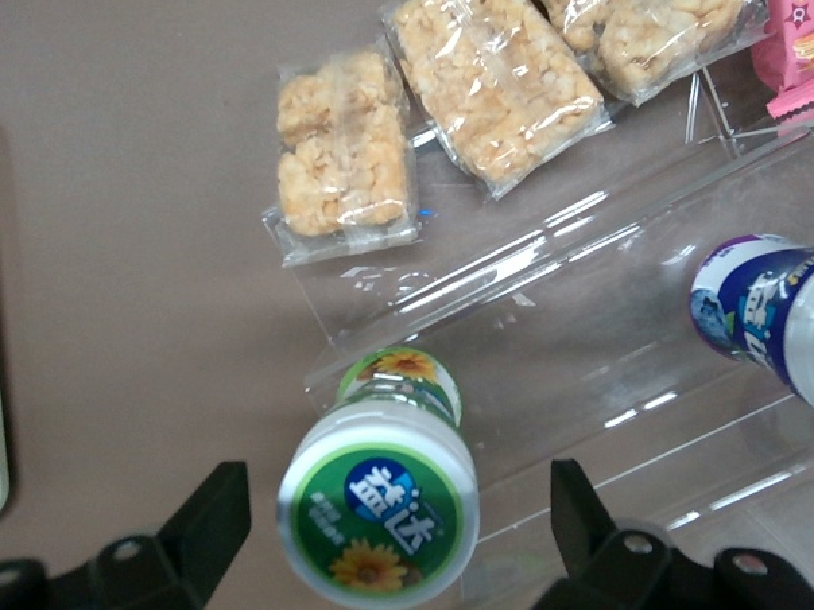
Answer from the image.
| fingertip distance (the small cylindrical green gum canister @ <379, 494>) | 2 centimetres |
